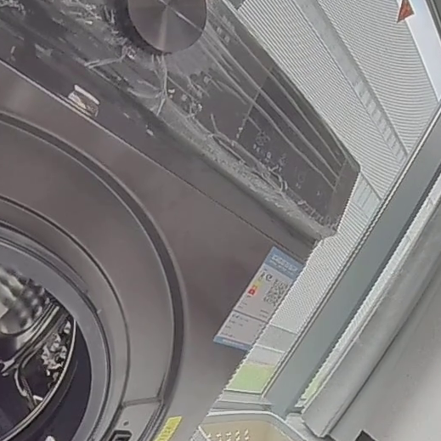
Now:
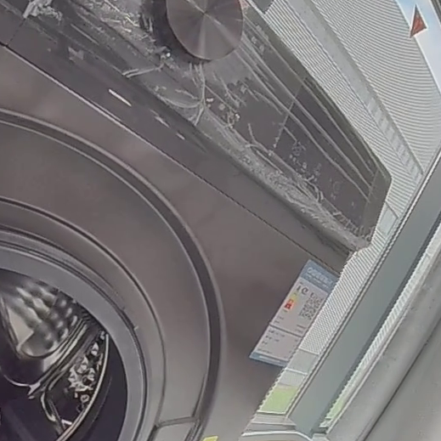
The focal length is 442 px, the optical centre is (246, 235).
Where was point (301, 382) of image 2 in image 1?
[277, 361]
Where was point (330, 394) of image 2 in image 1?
[307, 374]
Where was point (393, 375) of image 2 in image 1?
[369, 357]
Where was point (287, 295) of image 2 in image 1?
[251, 281]
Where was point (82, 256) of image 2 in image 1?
[46, 241]
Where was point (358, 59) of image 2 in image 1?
[343, 42]
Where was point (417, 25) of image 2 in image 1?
[405, 10]
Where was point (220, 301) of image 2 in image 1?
[183, 286]
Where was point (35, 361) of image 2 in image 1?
[9, 338]
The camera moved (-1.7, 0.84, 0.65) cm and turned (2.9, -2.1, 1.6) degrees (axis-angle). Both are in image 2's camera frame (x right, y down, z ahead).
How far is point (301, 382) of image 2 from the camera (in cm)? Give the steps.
Same point in image 1: (277, 361)
Lens distortion: too large to triangulate
Depth ≈ 214.9 cm
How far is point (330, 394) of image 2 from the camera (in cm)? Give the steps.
Same point in image 1: (307, 374)
Lens distortion: too large to triangulate
Depth ≈ 206.6 cm
